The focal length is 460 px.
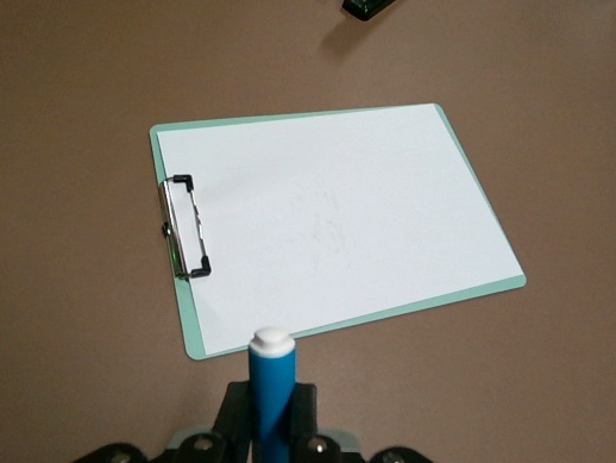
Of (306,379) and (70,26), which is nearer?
(306,379)

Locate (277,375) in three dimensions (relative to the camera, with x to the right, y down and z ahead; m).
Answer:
(-0.010, 0.046, 0.144)

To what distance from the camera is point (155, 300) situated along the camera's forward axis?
34.9 centimetres

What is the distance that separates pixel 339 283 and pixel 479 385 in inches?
5.50

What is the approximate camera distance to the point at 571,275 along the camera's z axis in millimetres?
441

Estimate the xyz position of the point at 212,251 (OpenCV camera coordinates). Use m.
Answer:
(-0.078, 0.017, 0.375)

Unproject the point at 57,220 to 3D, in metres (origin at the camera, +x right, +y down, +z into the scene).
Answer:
(-0.200, -0.008, 0.364)

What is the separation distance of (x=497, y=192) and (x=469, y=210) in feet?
0.15

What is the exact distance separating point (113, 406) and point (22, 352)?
0.07m

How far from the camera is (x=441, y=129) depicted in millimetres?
498

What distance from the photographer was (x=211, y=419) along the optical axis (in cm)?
31.6

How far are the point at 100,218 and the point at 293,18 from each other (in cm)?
32.7

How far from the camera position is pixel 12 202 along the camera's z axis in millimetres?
364

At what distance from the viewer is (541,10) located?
0.66 meters

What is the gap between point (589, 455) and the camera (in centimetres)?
35.9

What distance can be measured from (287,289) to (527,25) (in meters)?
0.52

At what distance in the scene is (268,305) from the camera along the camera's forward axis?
1.191 ft

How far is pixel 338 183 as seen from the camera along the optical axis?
43.4cm

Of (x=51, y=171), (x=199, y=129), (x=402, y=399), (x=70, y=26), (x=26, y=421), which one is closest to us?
(x=26, y=421)

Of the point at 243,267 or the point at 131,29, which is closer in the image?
the point at 243,267

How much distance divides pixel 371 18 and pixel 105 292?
17.49 inches

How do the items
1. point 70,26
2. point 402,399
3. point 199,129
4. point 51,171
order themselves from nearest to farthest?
point 402,399 → point 51,171 → point 199,129 → point 70,26
